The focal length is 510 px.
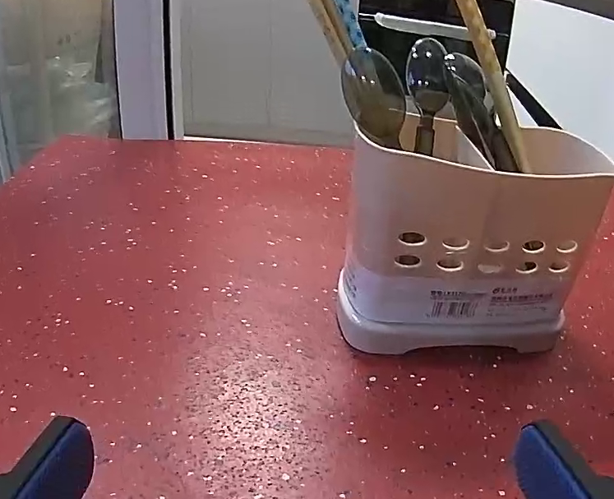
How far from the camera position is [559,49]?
0.91m

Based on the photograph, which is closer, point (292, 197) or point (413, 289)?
point (413, 289)

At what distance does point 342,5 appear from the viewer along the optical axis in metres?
0.28

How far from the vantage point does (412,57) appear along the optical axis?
305mm

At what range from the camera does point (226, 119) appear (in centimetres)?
215.4

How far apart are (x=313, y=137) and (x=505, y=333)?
1.90 meters

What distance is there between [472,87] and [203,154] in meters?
0.36

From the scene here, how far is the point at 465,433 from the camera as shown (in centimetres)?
26.0

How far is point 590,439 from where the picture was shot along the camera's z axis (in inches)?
9.93

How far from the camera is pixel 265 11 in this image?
6.154 ft

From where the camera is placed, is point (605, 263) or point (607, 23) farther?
point (607, 23)

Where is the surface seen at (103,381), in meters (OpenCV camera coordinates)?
(-0.122, 0.078, 0.279)

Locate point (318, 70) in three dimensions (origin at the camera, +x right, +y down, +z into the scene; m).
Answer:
(0.047, -0.727, 1.971)

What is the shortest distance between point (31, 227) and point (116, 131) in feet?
0.87

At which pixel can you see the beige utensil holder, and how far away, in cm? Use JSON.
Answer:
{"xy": [471, 240], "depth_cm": 26.8}

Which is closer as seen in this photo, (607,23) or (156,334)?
(156,334)

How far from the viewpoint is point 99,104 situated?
79.5 centimetres

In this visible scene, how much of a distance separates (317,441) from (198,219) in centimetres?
25.5
